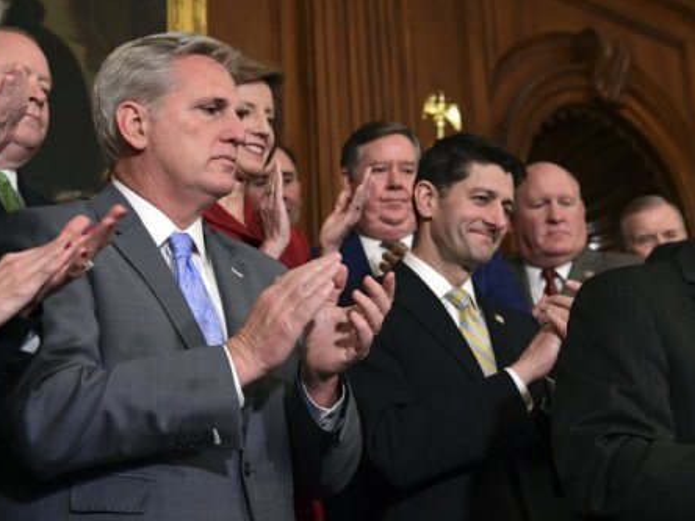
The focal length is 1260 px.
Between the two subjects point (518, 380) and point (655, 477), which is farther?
point (518, 380)

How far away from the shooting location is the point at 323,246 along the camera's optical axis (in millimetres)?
3496

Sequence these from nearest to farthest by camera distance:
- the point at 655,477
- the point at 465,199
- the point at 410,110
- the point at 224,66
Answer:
the point at 655,477, the point at 224,66, the point at 465,199, the point at 410,110

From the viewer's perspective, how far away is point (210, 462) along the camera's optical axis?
7.07 ft

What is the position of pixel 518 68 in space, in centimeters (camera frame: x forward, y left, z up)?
(652, -89, 100)

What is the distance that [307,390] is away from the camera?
231 cm

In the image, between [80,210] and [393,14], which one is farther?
[393,14]

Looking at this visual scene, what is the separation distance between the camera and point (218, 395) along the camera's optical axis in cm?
203

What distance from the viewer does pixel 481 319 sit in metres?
3.11

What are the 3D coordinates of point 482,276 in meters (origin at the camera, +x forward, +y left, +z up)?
(3.81, -0.41, -0.05)

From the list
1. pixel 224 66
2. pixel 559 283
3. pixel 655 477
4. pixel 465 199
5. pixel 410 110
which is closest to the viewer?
pixel 655 477

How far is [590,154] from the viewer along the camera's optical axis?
738 cm

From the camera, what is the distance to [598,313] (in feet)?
7.42

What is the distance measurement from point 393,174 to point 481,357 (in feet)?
3.32

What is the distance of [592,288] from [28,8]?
301 centimetres

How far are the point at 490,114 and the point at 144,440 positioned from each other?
14.7 ft

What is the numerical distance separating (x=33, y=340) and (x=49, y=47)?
288cm

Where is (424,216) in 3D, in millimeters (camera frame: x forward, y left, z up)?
(3287, -202, 114)

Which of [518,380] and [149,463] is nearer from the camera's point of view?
[149,463]

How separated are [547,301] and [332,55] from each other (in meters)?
3.06

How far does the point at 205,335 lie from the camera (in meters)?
2.30

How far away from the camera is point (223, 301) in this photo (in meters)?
2.41

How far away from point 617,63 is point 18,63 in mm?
4457
